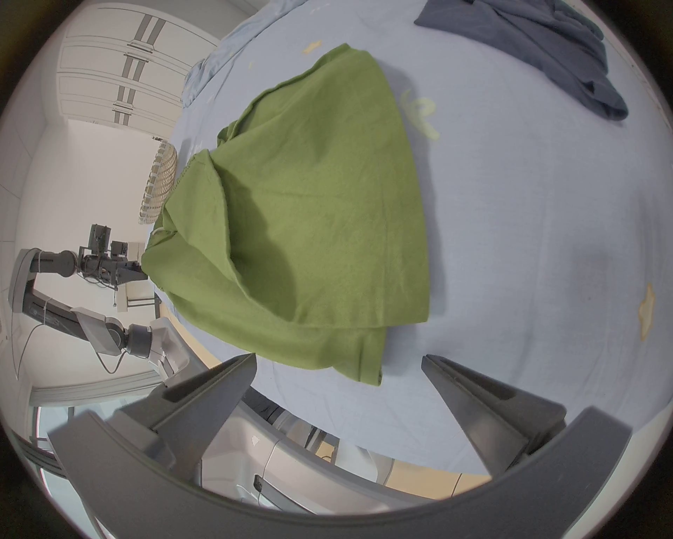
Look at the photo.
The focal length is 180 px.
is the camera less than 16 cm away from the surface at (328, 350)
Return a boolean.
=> True
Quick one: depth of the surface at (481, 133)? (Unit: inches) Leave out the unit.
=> 2.9
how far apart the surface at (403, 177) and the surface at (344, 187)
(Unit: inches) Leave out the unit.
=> 1.5
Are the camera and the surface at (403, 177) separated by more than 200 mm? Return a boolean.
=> False
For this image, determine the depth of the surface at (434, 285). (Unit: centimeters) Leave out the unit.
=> 9.1
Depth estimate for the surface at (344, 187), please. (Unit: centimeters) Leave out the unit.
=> 11.0
